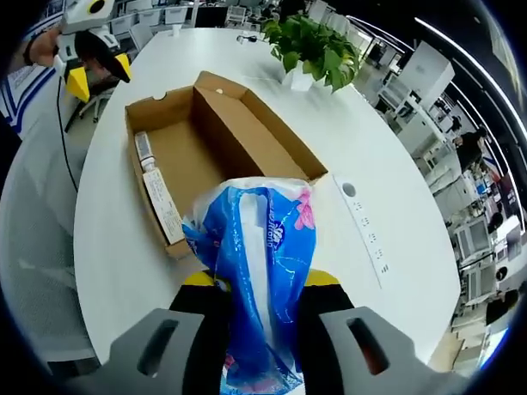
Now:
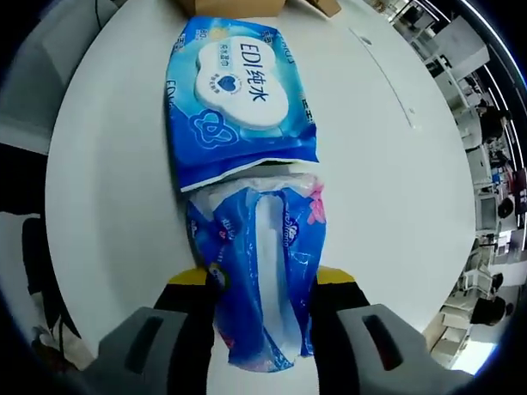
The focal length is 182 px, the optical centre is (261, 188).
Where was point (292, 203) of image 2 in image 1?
moved
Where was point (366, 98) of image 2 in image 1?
hidden
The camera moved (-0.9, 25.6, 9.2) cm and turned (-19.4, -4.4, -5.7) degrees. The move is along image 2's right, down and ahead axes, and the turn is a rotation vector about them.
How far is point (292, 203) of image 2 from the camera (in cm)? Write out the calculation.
Match in image 1: it moved, so can't triangulate
Depth by eye ≈ 10.3 cm
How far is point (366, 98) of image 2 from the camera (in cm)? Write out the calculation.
Match in image 1: hidden, so can't triangulate
Depth by eye ≈ 21.0 cm
